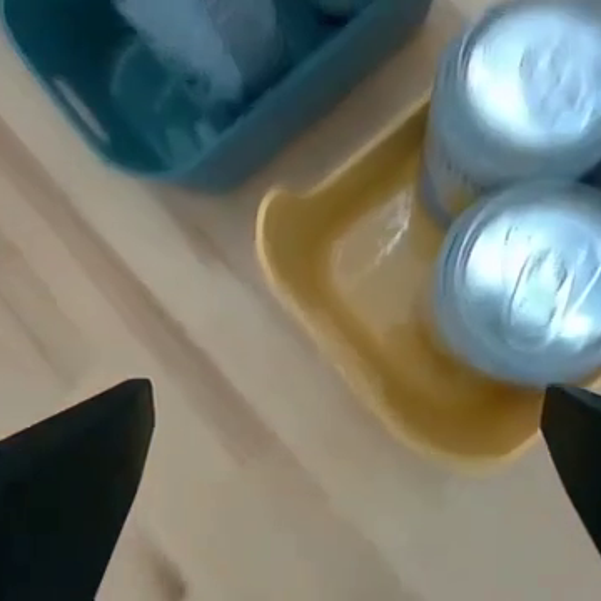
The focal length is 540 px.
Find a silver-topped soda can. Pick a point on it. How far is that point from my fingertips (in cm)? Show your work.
Where the fingertips would meet: at (350, 395), depth ≈ 10.9 cm
Silver-topped soda can: at (543, 259), depth ≈ 16.5 cm
Ahead = object depth − fingertip depth = 16.5 − 10.9 = 5.6 cm
Right of the fingertips ≈ 6.4 cm
Down from the fingertips ≈ -3.2 cm
Straight-line distance = √(ahead² + right² + down²) = √(5.6² + 6.4² + (-3.2)²) = 9.1 cm
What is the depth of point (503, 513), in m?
0.275
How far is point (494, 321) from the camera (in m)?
0.167
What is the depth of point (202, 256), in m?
0.313
